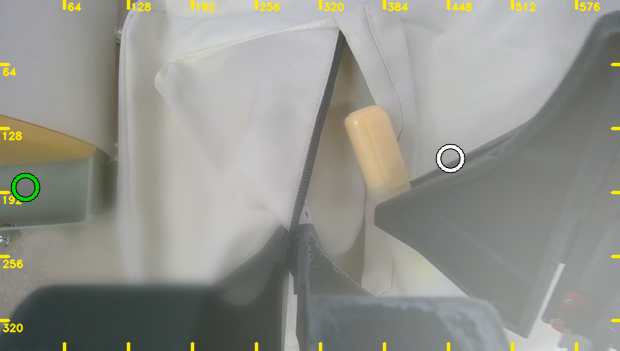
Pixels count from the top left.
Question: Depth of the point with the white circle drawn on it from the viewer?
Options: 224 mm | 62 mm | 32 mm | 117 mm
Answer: 224 mm

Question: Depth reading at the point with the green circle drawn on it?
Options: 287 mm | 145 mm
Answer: 287 mm

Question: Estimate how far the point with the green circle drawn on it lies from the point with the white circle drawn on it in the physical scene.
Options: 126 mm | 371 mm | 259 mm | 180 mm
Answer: 371 mm

